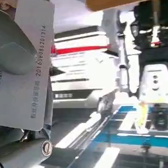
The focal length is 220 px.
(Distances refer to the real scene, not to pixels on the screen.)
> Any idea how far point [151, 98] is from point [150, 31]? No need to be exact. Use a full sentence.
The segment joining point [151, 98] and point [150, 31] has a length of 2 ft.
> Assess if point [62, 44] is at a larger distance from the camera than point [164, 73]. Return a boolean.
True
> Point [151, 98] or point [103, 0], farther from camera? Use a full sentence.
Of the pair point [151, 98] and point [103, 0], the one farther out is point [151, 98].
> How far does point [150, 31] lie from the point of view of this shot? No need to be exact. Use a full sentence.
The estimated depth of point [150, 31] from the camera is 7 ft.
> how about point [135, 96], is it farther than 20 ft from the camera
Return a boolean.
False
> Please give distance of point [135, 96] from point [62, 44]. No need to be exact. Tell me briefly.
distance from point [135, 96] to point [62, 44] is roughly 19 ft
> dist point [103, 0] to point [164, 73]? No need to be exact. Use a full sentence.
A string stretched from point [103, 0] to point [164, 73] would measure 6 ft.
